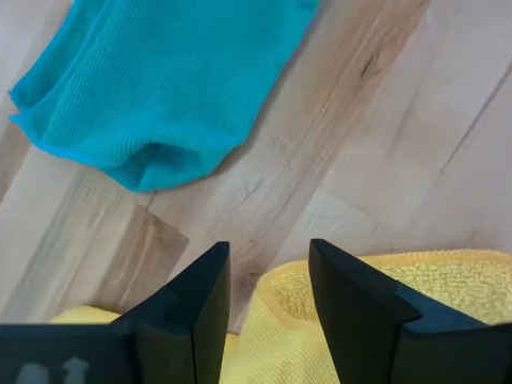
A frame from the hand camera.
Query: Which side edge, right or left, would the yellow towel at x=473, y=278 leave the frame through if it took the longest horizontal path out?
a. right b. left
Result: b
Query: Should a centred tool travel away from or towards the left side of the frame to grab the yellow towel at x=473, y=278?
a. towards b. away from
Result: b
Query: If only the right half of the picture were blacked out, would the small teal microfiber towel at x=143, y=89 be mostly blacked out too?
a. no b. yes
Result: a
